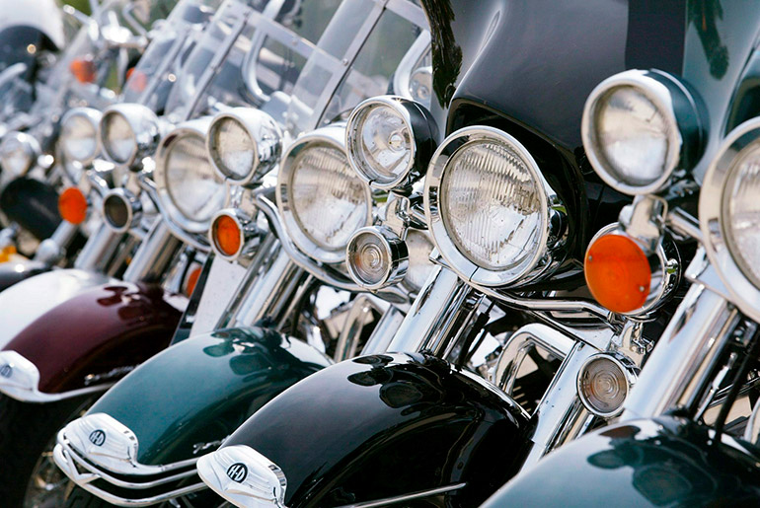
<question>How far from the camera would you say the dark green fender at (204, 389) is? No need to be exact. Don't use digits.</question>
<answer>two hundred eleven centimetres</answer>
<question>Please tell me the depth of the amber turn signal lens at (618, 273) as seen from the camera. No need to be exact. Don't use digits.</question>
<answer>one hundred sixty-four centimetres</answer>
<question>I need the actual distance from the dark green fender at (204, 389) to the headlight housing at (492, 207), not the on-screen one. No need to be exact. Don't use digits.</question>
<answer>fifty-four centimetres</answer>
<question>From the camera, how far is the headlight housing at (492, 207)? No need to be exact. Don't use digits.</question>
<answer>one hundred eighty-three centimetres</answer>
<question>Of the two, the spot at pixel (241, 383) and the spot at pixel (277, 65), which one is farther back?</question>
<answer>the spot at pixel (277, 65)</answer>
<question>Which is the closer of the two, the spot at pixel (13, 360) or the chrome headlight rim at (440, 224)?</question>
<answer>the chrome headlight rim at (440, 224)</answer>
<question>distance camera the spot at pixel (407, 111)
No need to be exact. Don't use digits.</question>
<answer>one hundred ninety-three centimetres</answer>
